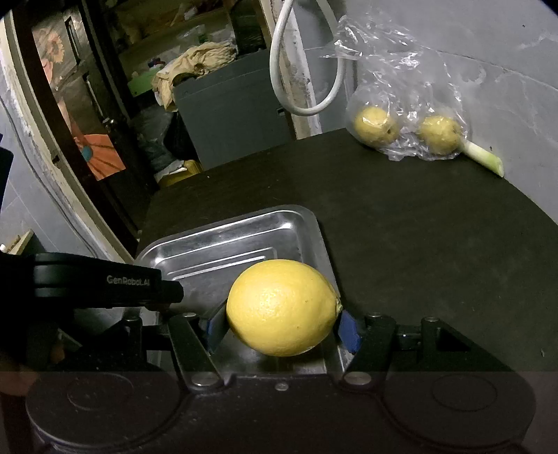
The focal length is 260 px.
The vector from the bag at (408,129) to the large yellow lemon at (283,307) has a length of 306mm.
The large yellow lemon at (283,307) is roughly 53mm across.
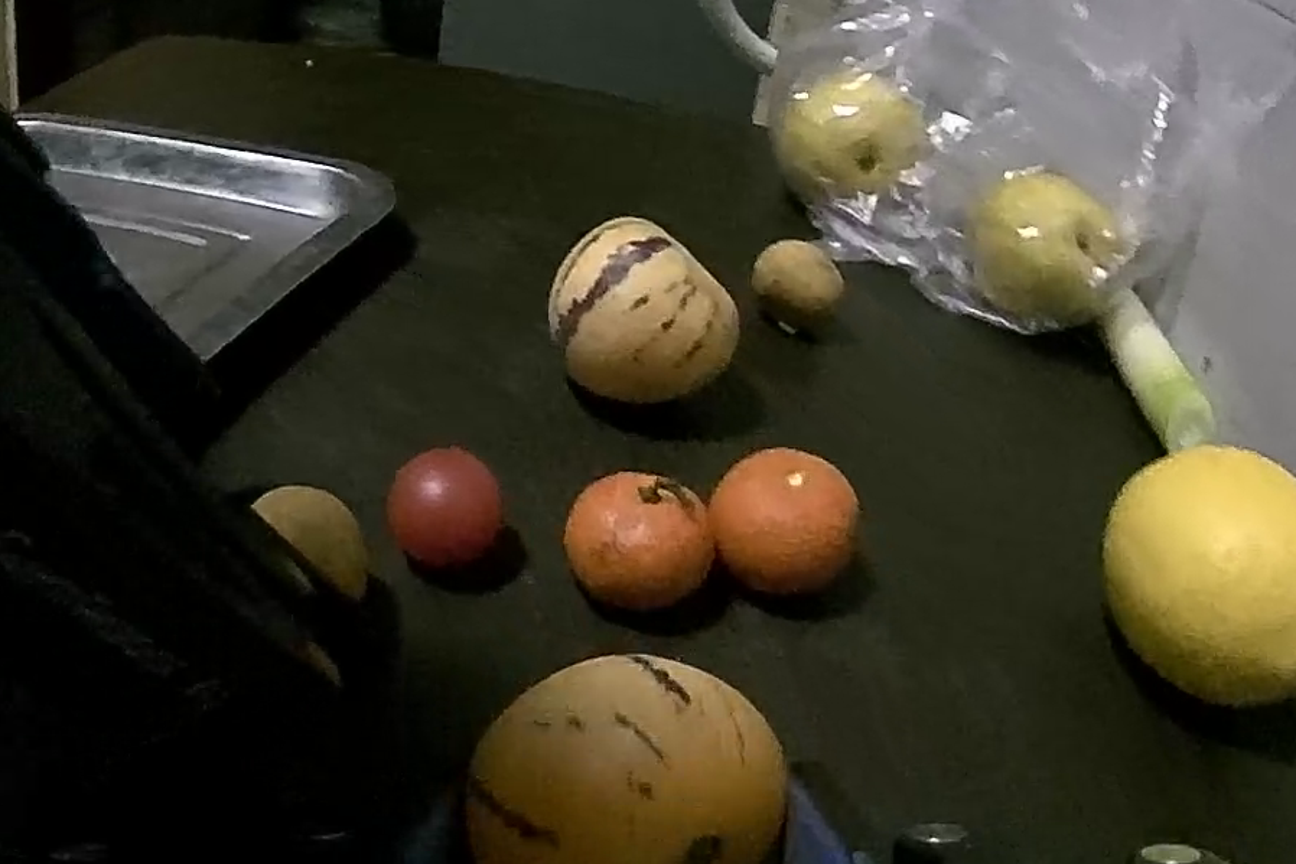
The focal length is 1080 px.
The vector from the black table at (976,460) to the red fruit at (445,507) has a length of 156mm.
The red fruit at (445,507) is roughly 23mm across.
